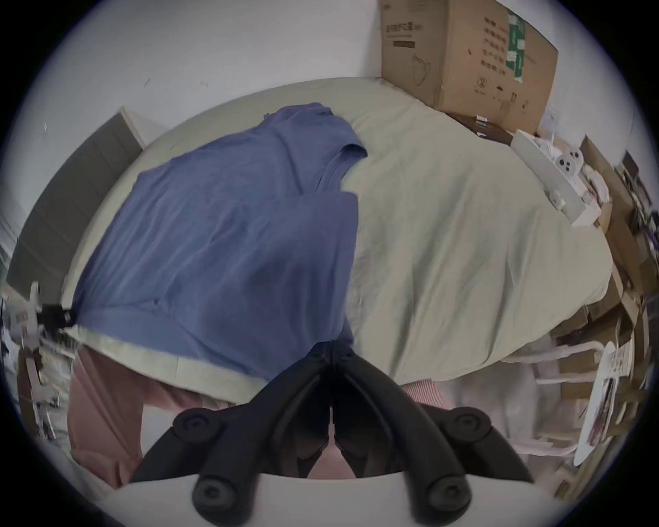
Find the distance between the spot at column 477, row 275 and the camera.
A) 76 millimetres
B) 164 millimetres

B

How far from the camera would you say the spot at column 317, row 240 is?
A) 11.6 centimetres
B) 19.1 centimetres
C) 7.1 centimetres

B

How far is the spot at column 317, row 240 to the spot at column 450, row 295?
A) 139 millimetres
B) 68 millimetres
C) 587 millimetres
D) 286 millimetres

A

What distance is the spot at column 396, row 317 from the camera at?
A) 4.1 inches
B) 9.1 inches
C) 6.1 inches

C

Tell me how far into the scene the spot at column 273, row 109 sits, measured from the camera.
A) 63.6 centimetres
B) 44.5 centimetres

B

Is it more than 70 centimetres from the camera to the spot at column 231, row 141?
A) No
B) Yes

A

